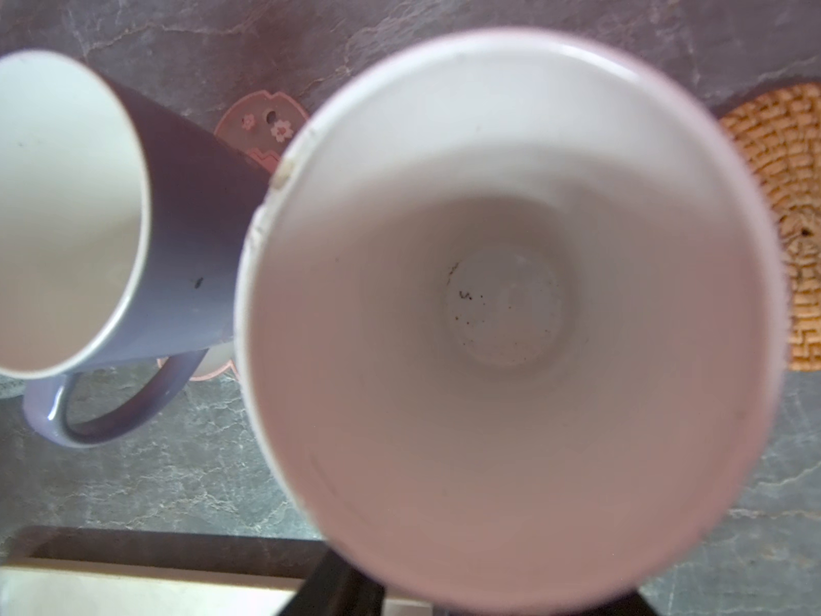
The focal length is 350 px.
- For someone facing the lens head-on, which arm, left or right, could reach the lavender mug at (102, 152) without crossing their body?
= right
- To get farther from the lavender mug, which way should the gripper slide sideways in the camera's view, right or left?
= right
